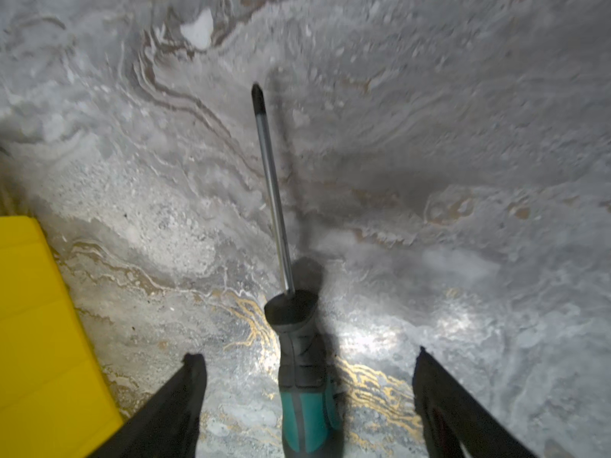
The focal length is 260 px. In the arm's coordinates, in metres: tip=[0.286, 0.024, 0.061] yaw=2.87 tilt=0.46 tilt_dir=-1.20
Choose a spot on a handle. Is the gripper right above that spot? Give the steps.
Handle: at (306, 388)
Spot straight below the gripper: (336, 310)
Error right in the picture: about -0.009 m
Error up in the picture: about -0.026 m
Picture right, in the arm's axes = (cos(yaw), sin(yaw)) = (cos(2.87), sin(2.87)) = (-0.963, 0.268)
Picture up, in the arm's axes = (-sin(yaw), cos(yaw)) = (-0.268, -0.963)
Move = error right * picture right + error up * picture up = -0.009 * (-0.963, 0.268) + (-0.026) * (-0.268, -0.963) = (0.016, 0.023) m
Target = tip + move = (0.286, 0.024) + (0.016, 0.023) = (0.302, 0.047) m
Distance to move = sqrt(0.016^2 + 0.023^2) = 0.028 m
Lined up (within 0.02 m)? 0.028 >= 0.02, so no
